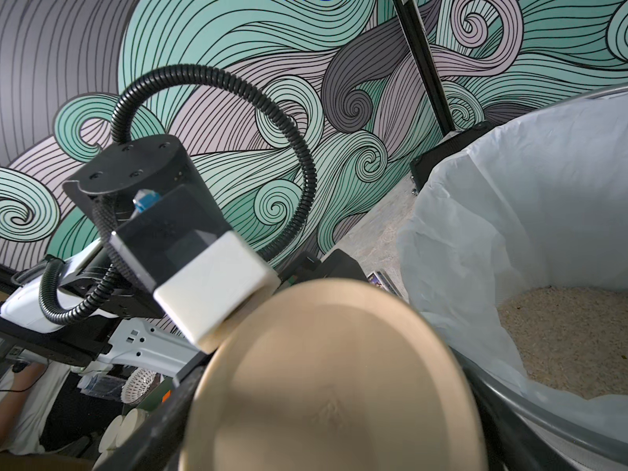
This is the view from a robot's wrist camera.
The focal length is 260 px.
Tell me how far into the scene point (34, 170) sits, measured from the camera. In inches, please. Its depth is about 21.7 inches.
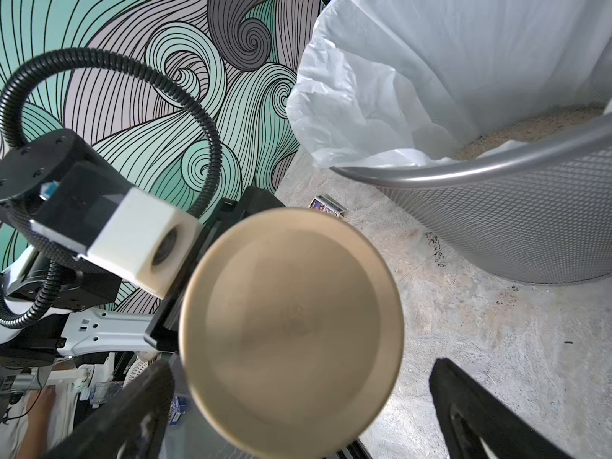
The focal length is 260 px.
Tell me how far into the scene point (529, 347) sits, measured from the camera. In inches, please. Its depth is about 11.2 inches.
